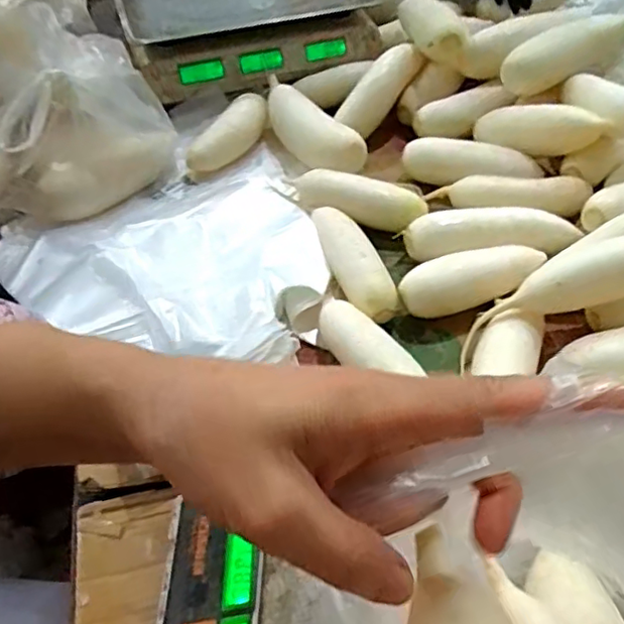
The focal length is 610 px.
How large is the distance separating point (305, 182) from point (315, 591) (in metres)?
0.469

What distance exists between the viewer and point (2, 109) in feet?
2.113

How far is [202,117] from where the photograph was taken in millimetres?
808

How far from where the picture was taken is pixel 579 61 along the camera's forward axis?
2.437ft

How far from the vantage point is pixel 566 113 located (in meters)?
0.694

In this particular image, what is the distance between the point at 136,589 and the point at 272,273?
0.995 feet

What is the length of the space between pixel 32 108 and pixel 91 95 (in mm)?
60

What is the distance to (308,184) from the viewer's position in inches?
27.63

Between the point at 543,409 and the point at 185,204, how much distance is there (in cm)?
56.7

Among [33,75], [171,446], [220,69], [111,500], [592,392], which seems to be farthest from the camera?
[220,69]

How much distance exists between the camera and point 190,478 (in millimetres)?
185

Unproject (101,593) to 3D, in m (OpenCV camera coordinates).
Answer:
(-0.155, 0.207, 0.448)

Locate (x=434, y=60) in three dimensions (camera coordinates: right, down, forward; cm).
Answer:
(15.9, -32.4, 77.9)

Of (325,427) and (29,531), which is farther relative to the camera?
(29,531)

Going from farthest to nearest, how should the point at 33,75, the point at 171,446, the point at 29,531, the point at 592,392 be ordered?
the point at 29,531 > the point at 33,75 > the point at 171,446 > the point at 592,392

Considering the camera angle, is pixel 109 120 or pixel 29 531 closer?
pixel 109 120

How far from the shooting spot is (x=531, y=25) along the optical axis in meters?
0.762

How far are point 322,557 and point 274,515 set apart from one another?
0.070 feet

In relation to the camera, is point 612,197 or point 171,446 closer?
point 171,446

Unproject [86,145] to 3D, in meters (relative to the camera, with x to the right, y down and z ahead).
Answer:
(-0.249, -0.184, 0.672)

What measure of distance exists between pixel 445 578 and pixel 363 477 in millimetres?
54

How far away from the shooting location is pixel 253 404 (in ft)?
0.628

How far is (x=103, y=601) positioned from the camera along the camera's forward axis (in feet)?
1.456
